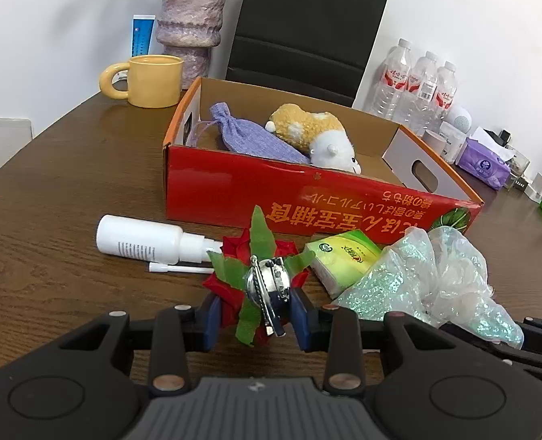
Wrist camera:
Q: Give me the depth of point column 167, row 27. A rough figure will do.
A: About 46 cm.
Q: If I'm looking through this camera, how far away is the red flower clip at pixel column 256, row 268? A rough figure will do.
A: I'd say 14 cm.
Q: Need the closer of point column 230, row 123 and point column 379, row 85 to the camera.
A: It looks like point column 230, row 123 is nearer.
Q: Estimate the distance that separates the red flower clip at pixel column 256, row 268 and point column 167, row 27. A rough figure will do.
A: Estimated: 53 cm.
